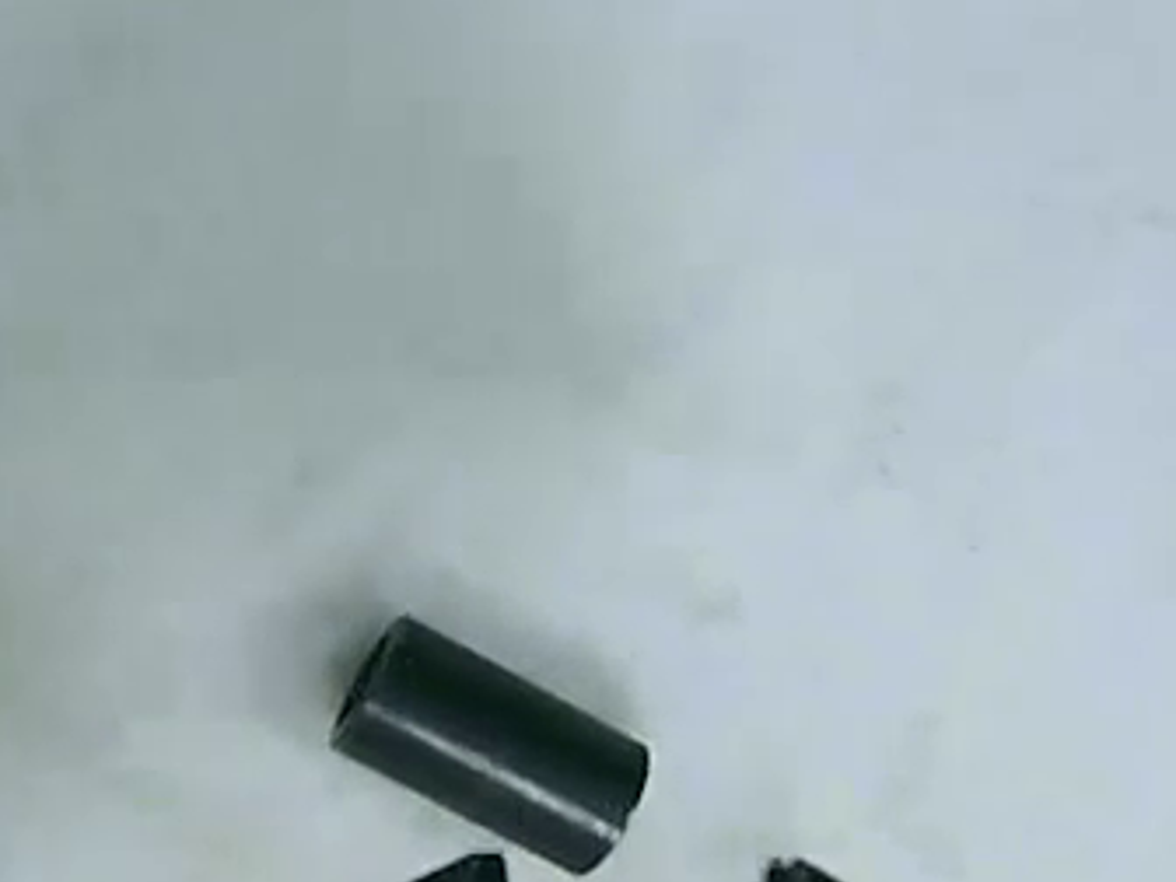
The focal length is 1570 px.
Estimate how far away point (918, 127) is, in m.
0.208
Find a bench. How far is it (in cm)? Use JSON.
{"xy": [1139, 239], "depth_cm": 21.7}
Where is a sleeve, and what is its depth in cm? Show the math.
Position in the image: (488, 740)
Edges: (359, 675), (629, 823)
Size in the image = √((629 − 359)² + (823 − 675)²) = 308 px
Actual size ≈ 3.5 cm
Depth = focal length × actual size / size in the image = 1570 × 3.5 / 308 = 17.8 cm
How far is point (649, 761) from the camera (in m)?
0.183
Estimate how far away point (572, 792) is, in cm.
17.7
